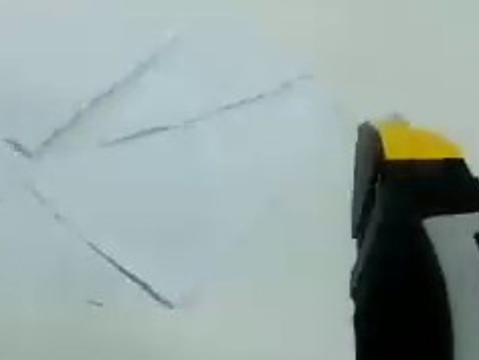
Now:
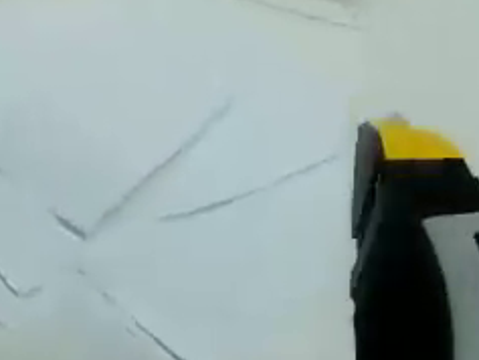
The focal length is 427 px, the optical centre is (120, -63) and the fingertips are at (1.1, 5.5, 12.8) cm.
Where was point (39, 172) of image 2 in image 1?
out of view
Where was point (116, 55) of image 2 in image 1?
[71, 6]
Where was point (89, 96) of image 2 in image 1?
[44, 40]
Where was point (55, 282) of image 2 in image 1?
[7, 198]
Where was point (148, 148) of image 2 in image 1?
[96, 83]
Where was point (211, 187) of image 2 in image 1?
[156, 120]
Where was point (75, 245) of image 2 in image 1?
[25, 165]
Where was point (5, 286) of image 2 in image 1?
out of view
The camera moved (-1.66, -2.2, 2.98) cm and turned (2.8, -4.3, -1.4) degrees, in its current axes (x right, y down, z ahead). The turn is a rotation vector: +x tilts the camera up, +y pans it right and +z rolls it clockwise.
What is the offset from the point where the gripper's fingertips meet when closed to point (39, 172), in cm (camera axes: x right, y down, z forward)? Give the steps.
Same point in image 1: out of view, so can't triangulate
Estimated depth ≈ 23.4 cm
Right of the camera ≈ -5.1 cm
Down from the camera ≈ 14.6 cm
From the fingertips = (right, down, depth) - fingertips = (-5.1, 14.6, 23.4) - (1.1, 5.5, 12.8) = (-6.2, 9.1, 10.6) cm
If I closed now, would that point be between the fingertips? no
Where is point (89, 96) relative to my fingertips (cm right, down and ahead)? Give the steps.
Same point in image 1: (44, 40)
Lens distortion: too large to triangulate
Estimated depth ≈ 32.0 cm
Right of the camera ≈ -2.4 cm
Down from the camera ≈ 12.5 cm
From the fingertips = (right, down, depth) - fingertips = (-2.4, 12.5, 32.0) - (1.1, 5.5, 12.8) = (-3.5, 7.0, 19.2) cm
If I closed now, would that point be between the fingertips? no
